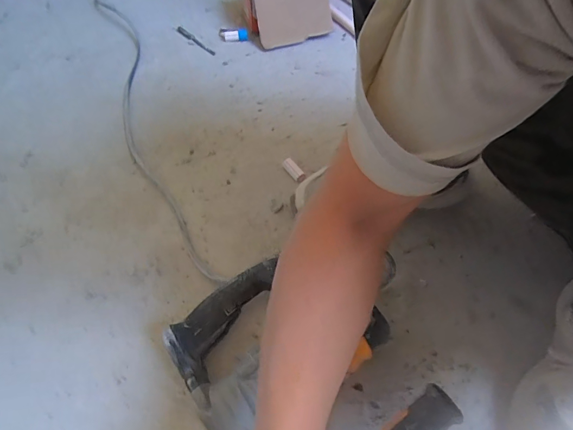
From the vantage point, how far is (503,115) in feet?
0.661

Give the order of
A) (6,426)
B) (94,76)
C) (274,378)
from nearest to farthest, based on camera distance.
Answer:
(274,378)
(6,426)
(94,76)

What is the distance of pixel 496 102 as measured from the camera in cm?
19.6

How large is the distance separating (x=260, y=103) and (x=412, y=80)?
1.855 ft

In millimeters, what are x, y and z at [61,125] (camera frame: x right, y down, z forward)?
(-451, -179, 725)

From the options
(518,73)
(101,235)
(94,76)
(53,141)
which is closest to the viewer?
(518,73)

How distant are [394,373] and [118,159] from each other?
578mm

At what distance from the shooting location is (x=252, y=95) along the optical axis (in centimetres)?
74.7

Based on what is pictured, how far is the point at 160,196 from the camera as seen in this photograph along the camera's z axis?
0.621m

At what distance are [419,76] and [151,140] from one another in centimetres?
56.6

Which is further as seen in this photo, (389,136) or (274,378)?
(274,378)

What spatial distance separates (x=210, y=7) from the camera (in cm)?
93.5

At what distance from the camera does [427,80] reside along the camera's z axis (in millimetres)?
203

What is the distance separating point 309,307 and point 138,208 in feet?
1.448

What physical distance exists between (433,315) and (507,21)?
0.432 meters

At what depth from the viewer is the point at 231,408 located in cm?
40.4

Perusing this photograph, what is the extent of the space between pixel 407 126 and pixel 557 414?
0.406 m

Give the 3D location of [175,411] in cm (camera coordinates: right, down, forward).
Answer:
(-13.9, 24.7, 45.6)

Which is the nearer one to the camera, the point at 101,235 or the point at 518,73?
the point at 518,73

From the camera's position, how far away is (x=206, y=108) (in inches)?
28.56

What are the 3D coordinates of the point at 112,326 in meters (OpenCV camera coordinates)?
(-0.247, 0.157, 0.513)

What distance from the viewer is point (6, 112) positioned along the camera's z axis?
74.7cm
